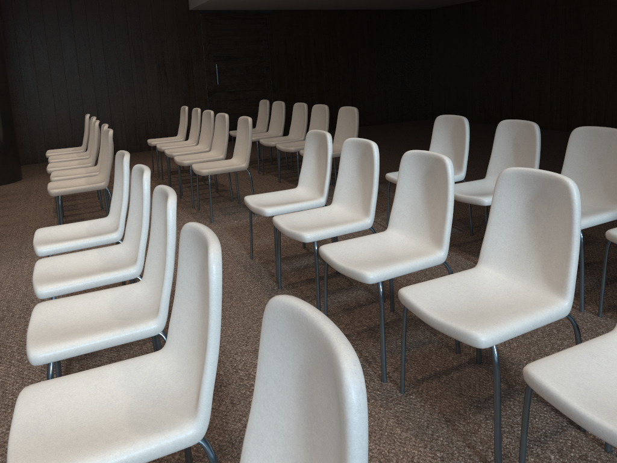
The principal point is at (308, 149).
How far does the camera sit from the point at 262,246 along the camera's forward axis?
4012 millimetres

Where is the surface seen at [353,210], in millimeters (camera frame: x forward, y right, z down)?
(3109, 268, 354)

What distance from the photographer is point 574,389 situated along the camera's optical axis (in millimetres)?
1374

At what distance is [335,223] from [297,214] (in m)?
0.28

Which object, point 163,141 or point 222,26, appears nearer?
point 163,141

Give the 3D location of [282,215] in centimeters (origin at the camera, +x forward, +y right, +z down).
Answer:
(311, -15, 39)

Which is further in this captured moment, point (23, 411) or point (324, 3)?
point (324, 3)

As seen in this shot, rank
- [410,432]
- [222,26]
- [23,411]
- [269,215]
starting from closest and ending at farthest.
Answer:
[23,411], [410,432], [269,215], [222,26]

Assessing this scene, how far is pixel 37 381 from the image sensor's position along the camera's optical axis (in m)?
2.37

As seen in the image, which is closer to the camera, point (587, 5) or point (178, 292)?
point (178, 292)

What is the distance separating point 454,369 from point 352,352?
67.1 inches

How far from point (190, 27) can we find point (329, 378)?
9314 millimetres

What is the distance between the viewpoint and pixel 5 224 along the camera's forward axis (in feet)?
16.6

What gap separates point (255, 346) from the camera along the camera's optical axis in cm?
257

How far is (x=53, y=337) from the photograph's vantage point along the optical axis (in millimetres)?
1789

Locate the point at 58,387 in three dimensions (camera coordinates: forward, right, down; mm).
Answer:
(1495, -707, 672)

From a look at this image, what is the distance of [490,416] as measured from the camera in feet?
6.49

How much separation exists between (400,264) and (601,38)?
25.3 ft

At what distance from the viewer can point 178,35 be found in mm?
9472

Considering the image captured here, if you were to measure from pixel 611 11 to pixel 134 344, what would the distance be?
27.4ft

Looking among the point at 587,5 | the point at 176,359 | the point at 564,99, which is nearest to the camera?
the point at 176,359

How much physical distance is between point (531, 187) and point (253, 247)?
243 centimetres

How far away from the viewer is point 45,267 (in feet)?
8.16
